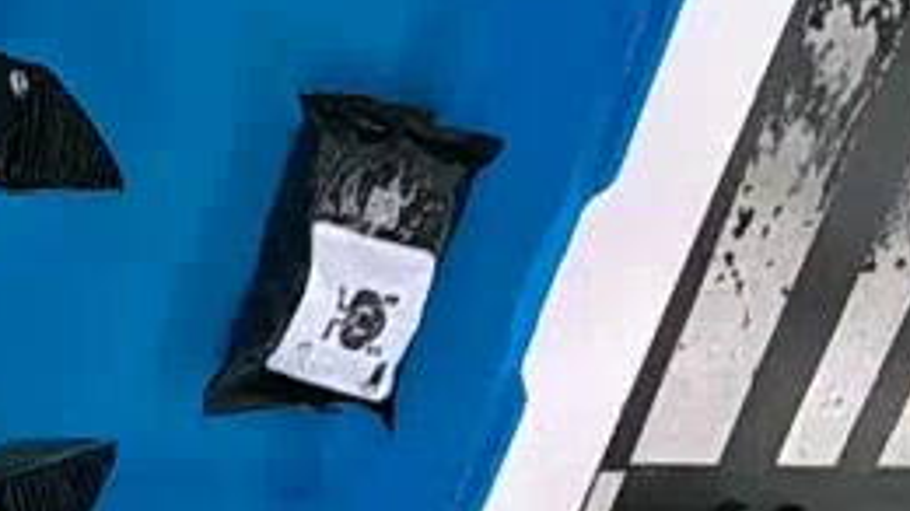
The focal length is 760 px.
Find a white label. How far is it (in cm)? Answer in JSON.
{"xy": [344, 344], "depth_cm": 28.9}
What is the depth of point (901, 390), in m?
2.587
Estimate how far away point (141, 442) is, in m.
0.304
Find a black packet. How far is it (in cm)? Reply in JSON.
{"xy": [379, 166], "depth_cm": 28.3}
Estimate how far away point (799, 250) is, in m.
1.940
